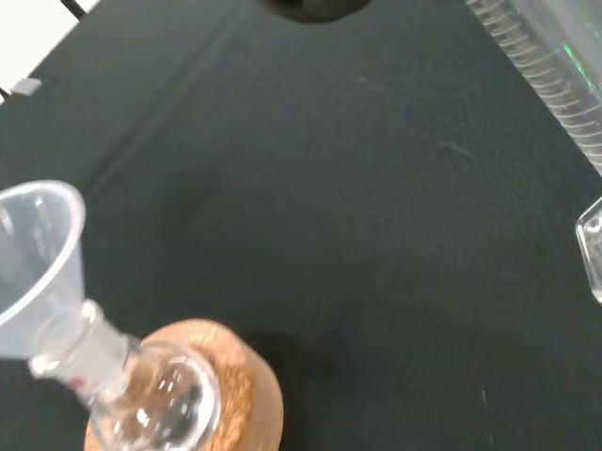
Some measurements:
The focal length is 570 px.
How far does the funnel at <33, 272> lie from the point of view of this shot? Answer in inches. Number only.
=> 7.8
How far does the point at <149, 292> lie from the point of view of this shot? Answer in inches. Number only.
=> 12.9
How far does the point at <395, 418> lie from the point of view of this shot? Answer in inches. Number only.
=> 8.9
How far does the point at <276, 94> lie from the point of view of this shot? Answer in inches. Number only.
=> 15.4
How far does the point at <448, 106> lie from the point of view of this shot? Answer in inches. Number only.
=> 12.4
